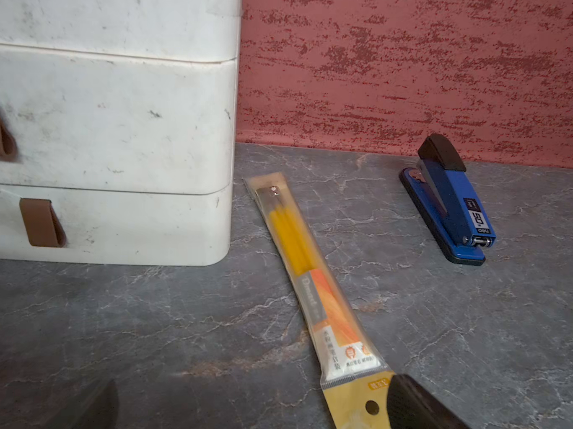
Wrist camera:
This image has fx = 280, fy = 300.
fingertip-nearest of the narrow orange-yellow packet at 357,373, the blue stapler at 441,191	narrow orange-yellow packet
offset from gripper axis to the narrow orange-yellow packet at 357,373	6.9 cm to the right, 7.6 cm down
